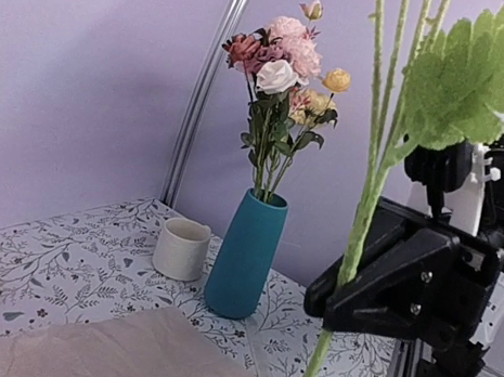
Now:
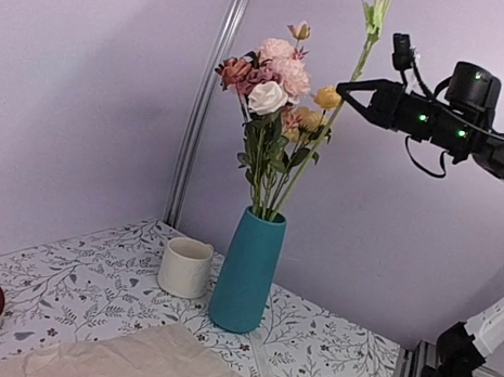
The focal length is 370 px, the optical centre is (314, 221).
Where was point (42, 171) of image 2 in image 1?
[38, 145]
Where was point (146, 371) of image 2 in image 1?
[139, 356]
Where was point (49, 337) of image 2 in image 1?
[39, 318]
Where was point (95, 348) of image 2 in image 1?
[87, 330]
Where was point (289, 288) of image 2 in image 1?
[287, 274]
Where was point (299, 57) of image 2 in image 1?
[310, 37]
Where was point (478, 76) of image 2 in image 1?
moved
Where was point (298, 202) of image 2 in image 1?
[300, 186]
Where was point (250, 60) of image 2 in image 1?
[260, 37]
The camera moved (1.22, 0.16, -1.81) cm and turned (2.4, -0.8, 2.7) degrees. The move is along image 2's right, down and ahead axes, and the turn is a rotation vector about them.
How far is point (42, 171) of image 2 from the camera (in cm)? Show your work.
Same point in image 1: (38, 145)
Lens distortion: too large to triangulate
Depth by eye ≈ 54.8 cm
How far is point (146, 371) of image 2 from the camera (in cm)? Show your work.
Same point in image 1: (139, 356)
Lens distortion: too large to triangulate
Depth by eye ≈ 44.9 cm
